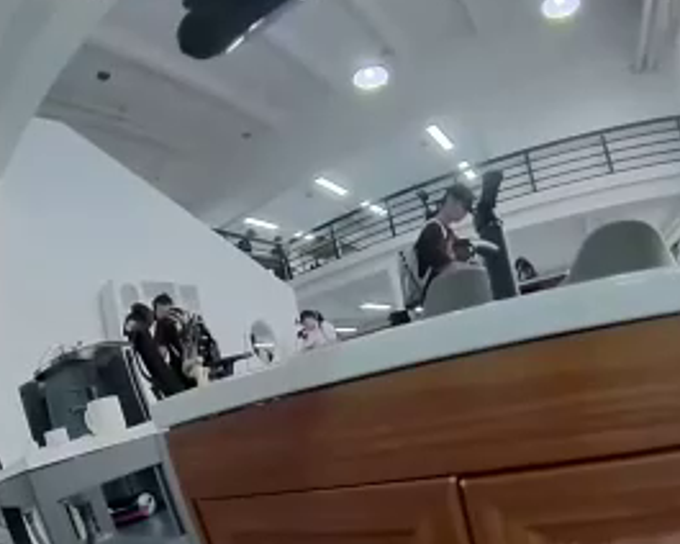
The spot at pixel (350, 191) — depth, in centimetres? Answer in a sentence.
From where the picture was taken, the spot at pixel (350, 191) is about 716.8 cm away.

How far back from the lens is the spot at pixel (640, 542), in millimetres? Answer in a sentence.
The estimated depth of the spot at pixel (640, 542) from the camera is 140 mm.

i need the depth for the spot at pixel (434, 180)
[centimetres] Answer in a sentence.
The spot at pixel (434, 180) lies at roughly 673.8 cm from the camera.

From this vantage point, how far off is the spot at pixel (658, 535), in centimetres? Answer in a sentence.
The distance between the lens and the spot at pixel (658, 535) is 13.4 cm.

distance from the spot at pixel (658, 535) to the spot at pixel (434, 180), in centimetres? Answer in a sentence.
The segment joining the spot at pixel (658, 535) and the spot at pixel (434, 180) has a length of 695.5 cm.

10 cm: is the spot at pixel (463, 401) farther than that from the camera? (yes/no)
Yes

